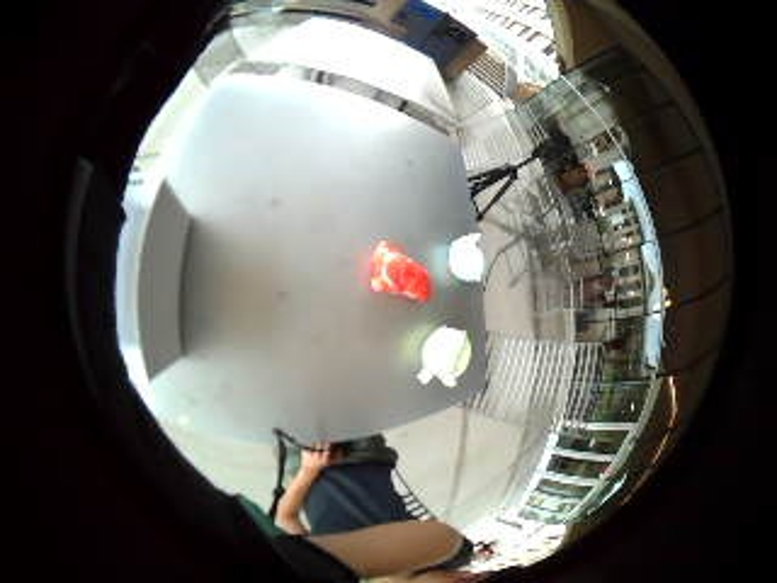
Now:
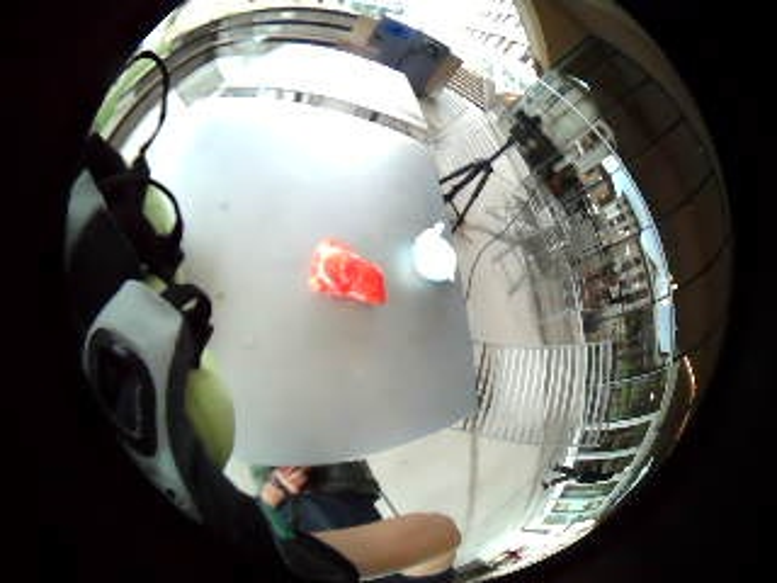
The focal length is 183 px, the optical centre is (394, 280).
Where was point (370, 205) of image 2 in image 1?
[414, 208]
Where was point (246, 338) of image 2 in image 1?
[314, 334]
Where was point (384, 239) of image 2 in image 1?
[425, 241]
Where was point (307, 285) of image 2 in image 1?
[370, 286]
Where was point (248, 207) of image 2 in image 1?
[306, 205]
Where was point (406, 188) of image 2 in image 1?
[442, 190]
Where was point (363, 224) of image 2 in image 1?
[408, 227]
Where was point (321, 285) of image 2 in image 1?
[383, 286]
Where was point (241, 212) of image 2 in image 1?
[300, 210]
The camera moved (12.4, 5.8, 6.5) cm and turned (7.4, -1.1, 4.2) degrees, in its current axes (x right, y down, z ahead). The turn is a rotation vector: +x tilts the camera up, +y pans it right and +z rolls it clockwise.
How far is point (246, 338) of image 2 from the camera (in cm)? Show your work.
In image 1: (314, 334)
Lens distortion: too large to triangulate
Depth by eye ≈ 26.5 cm
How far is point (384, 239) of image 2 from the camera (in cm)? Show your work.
In image 1: (425, 241)
Lens distortion: small
With the camera's turn undone = (425, 241) rotated by (-7.4, 1.1, -4.2) degrees = (426, 263)
Disparity in x = 426 − 384 = 42 px
Pixels from centre = 426 − 394 = 32 px
Depth = (focal length × move right − pixels from centre × move ahead) ÷ disparity = (183 × 12.4 − 32 × 6.5) ÷ 42 = (2269.2 − 208) ÷ 42 = 2061.2 ÷ 42 = 49.1 cm
